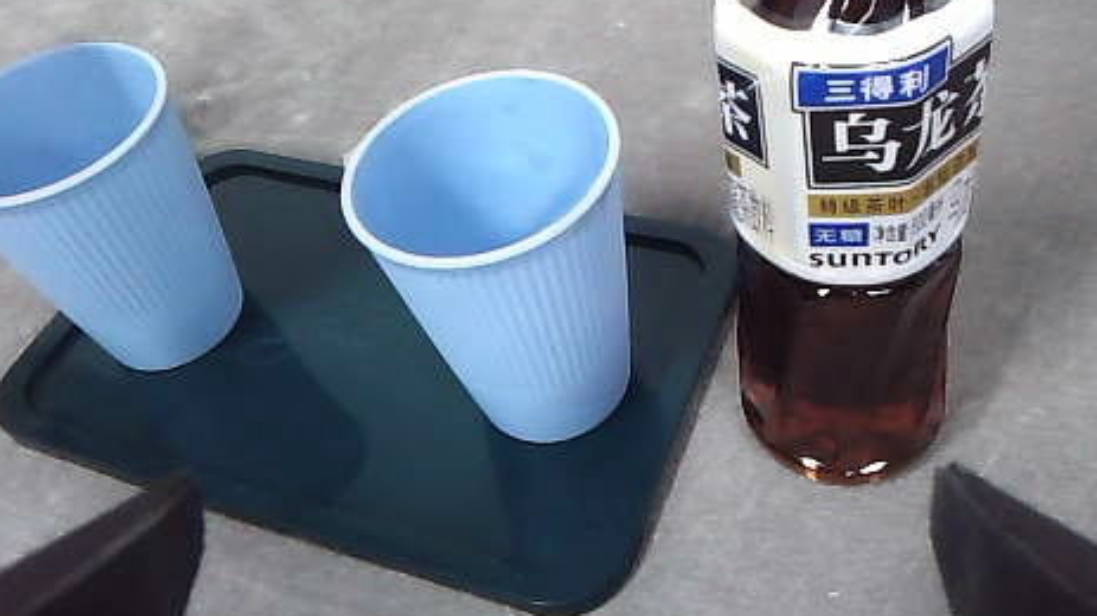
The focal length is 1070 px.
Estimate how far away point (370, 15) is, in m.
0.56
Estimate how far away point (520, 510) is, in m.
0.35
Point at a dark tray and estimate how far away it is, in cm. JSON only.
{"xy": [323, 427], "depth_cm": 38.3}
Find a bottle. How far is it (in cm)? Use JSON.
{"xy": [856, 20], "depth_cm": 21.8}
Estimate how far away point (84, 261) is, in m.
0.36
